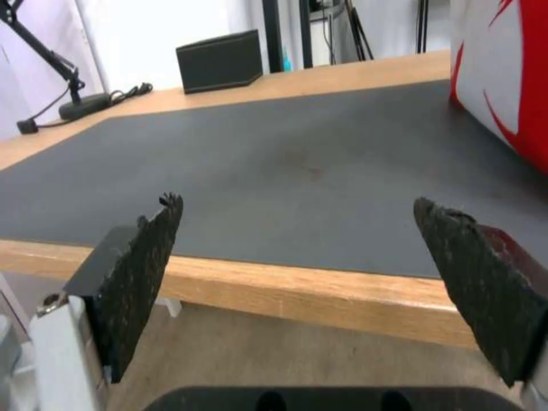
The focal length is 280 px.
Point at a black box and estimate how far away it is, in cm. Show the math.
Location: (225, 61)
Endpoints: (180, 71), (260, 55)
Size in pixels = √((260 - 180)² + (71 - 55)²) = 82 px
Actual size ≈ 22.4 cm
Depth = focal length · actual size / size in pixels = 280 · 22.4 / 82 = 76.5 cm
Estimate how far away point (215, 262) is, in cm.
24.0
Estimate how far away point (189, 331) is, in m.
1.210
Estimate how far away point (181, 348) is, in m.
1.154
